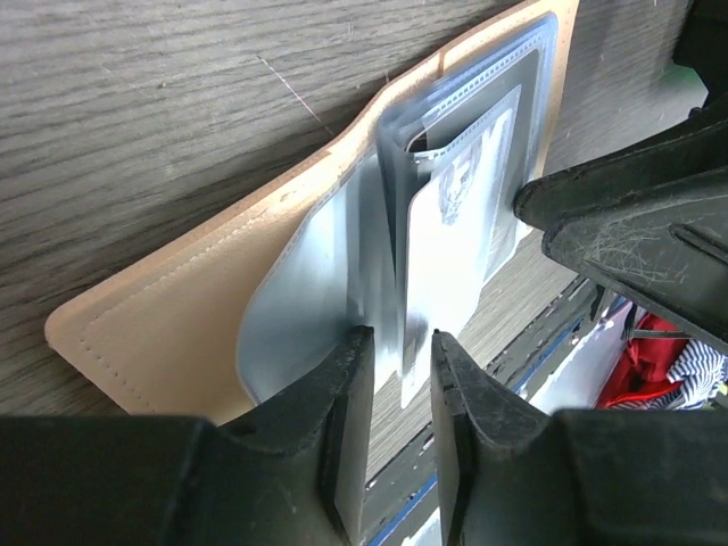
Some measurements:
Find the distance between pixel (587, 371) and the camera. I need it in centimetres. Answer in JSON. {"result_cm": 57.0}
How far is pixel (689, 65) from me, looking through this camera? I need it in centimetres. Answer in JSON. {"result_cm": 26.3}
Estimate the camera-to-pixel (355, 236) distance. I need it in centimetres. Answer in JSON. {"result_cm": 12.3}
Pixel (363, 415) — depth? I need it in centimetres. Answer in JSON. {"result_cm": 12.2}
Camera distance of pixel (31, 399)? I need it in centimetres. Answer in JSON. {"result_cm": 8.9}
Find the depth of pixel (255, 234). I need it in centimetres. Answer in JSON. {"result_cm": 10.1}
